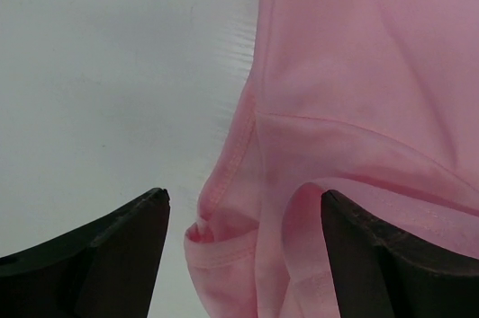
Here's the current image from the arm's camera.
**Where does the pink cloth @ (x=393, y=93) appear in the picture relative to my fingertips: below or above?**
above

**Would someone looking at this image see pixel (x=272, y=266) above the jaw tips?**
no

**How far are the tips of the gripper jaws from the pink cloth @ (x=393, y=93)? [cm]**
8.5 centimeters

